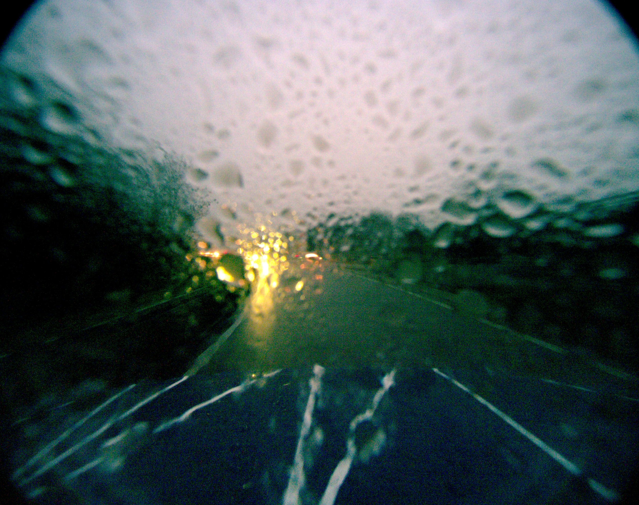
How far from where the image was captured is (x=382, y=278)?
10374mm

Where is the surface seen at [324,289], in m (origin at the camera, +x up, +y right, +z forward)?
(-1.47, 0.15, 9.68)

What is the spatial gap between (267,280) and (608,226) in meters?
42.8

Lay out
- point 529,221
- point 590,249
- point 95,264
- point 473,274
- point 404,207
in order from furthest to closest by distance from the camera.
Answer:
1. point 404,207
2. point 529,221
3. point 590,249
4. point 95,264
5. point 473,274

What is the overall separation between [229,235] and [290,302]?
3.92 m

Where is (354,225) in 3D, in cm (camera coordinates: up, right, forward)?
(979, 1143, 7551)

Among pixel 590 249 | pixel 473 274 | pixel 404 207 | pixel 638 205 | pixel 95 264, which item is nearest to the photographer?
pixel 473 274

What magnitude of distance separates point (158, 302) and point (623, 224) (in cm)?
4724

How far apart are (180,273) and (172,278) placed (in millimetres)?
2308

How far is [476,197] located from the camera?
119 ft

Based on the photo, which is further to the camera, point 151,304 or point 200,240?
point 200,240

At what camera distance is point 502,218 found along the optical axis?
35943mm

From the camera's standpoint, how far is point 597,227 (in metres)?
29.2

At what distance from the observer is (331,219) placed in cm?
7765

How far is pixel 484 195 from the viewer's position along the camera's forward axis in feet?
115

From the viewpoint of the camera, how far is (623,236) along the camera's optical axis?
88.3 ft

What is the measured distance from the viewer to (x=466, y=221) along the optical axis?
36.2 m

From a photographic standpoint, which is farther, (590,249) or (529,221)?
(529,221)

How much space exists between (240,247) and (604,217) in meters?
40.5

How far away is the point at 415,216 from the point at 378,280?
173 ft

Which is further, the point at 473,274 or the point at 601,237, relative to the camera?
the point at 601,237

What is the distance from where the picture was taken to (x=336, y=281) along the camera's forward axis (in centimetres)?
1025

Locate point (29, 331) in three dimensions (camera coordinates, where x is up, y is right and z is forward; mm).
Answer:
(-2378, -9029, 6964)
